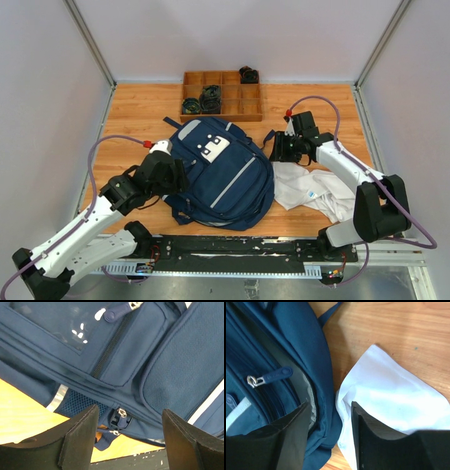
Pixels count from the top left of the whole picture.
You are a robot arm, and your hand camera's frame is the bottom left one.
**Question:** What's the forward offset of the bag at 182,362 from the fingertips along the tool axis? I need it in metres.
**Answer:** 0.078

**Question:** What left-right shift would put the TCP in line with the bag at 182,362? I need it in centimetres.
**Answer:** right 6.2

